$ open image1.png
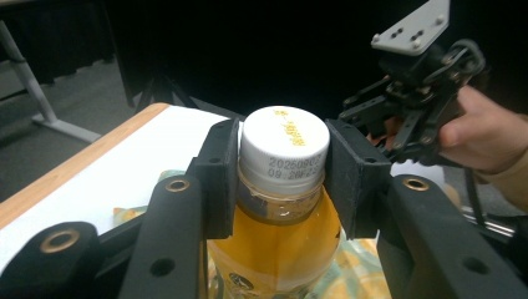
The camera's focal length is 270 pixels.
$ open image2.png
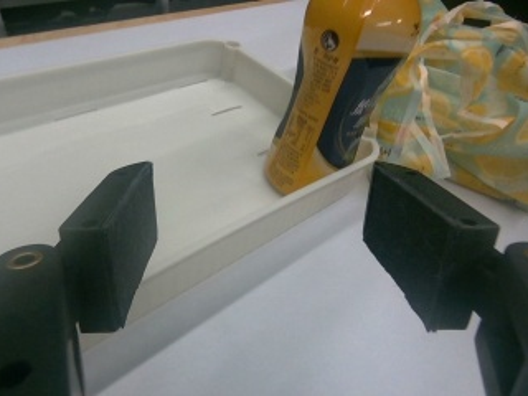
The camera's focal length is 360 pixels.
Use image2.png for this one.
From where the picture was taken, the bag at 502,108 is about 27.8 centimeters away.
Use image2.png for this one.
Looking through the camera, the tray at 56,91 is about 27.0 centimeters away.
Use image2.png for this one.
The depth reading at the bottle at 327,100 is 20.4 centimeters.
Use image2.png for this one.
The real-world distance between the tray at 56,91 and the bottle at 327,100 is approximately 21.1 centimeters.
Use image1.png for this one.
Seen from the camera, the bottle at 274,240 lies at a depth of 9.9 centimeters.
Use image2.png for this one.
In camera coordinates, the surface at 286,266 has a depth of 22.3 centimeters.
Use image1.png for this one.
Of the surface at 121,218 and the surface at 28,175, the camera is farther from the surface at 28,175.
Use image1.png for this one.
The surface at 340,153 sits 8.9 centimeters from the camera.
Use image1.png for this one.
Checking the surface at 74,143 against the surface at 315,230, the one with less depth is the surface at 315,230.
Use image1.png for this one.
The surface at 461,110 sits 24.2 centimeters from the camera.
